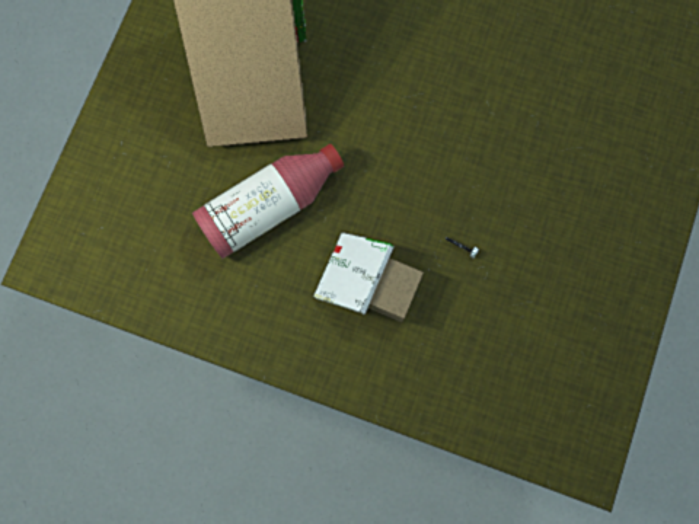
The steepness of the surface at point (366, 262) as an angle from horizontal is 39°.
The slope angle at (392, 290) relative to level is 0°.
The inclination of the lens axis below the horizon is 79°.
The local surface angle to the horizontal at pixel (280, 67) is 52°.
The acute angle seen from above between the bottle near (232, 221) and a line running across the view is 33°.
